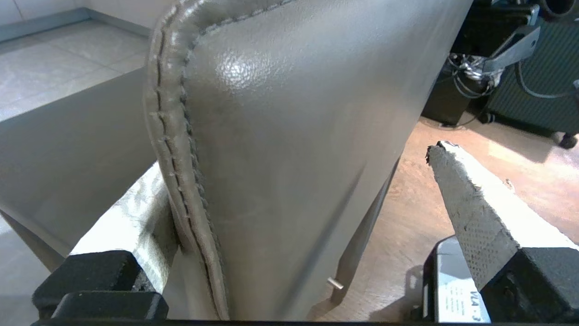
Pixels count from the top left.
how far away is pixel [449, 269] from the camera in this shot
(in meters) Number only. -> 0.61
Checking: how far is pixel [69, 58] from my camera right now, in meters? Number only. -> 1.71
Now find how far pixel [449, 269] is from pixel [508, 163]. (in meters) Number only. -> 0.96
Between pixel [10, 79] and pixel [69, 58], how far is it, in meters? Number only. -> 0.31
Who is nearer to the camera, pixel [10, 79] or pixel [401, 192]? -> pixel [401, 192]
